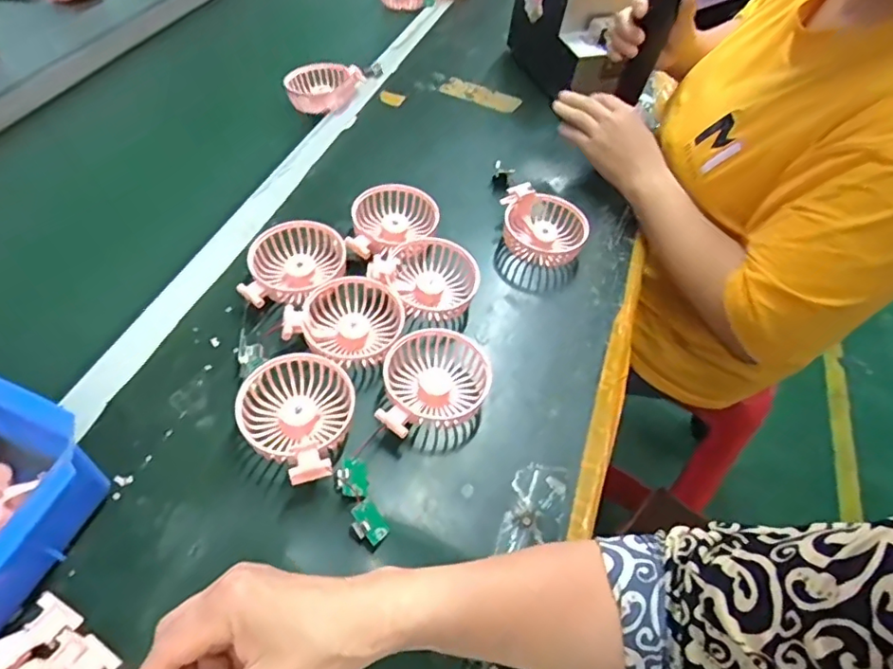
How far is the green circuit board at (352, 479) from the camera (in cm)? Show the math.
Endpoints: (352, 458), (352, 498)
Physical size ~ 3.1 cm
Size in the image = 498 - 458 = 40 px
Focal length ~ 570 px
Distance = focal length * physical size / size in the image = 570 * 3.1 / 40 = 44.2 cm
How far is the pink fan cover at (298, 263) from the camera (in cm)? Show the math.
Endpoints: (246, 263), (346, 263)
Physical size ~ 9.6 cm
Size in the image = 346 - 246 = 100 px
Distance = focal length * physical size / size in the image = 570 * 9.6 / 100 = 54.7 cm
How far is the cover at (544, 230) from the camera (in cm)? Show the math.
Endpoints: (503, 225), (589, 225)
Physical size ~ 9.5 cm
Size in the image = 589 - 503 = 86 px
Distance = focal length * physical size / size in the image = 570 * 9.5 / 86 = 63.0 cm
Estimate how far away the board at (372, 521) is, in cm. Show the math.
Endpoints: (355, 505), (381, 543)
Physical size ~ 3.4 cm
Size in the image = sqrt((381 - 355)**2 + (543 - 505)**2) = 46 px
Distance = focal length * physical size / size in the image = 570 * 3.4 / 46 = 42.1 cm
